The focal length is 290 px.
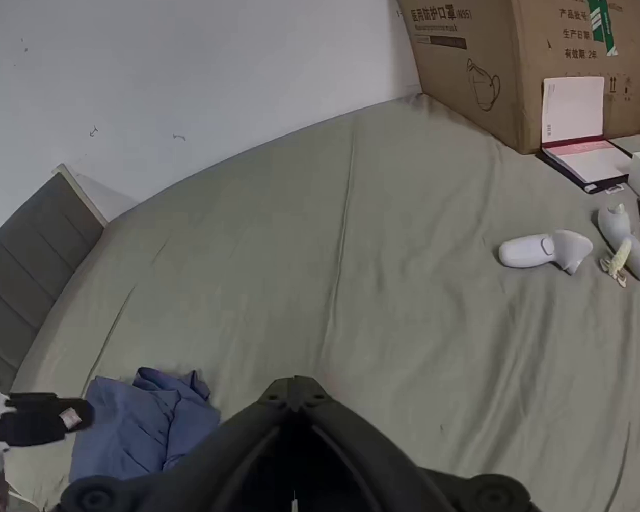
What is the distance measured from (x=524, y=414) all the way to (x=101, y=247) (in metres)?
1.29

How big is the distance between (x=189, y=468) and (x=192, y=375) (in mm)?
347

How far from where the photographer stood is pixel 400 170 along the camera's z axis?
0.57 meters

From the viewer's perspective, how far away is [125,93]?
2.696 ft

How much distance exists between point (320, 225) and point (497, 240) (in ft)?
0.97

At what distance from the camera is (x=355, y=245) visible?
0.45 m

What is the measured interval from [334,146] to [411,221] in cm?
41.9

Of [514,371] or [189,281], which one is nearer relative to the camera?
[514,371]

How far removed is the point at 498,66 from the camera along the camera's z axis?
0.45 m

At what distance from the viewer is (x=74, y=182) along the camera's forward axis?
0.99m

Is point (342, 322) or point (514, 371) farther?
point (342, 322)

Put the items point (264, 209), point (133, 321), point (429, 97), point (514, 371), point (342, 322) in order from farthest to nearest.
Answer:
point (429, 97), point (264, 209), point (133, 321), point (342, 322), point (514, 371)

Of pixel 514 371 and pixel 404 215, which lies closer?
pixel 514 371

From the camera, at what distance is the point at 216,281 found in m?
0.50

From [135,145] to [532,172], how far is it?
1.30 m

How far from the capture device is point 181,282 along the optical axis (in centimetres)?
53.6

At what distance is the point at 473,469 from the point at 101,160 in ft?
4.83

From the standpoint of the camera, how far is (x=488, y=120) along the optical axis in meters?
0.58

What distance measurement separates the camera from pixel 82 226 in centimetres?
99.1

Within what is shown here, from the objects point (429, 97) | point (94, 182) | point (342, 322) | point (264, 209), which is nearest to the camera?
point (342, 322)

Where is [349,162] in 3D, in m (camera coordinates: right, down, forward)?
(0.073, -0.224, 0.670)

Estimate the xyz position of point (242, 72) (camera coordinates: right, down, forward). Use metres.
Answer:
(-0.258, -0.648, 0.861)

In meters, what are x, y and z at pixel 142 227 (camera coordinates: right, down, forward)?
(-0.609, -0.100, 0.869)
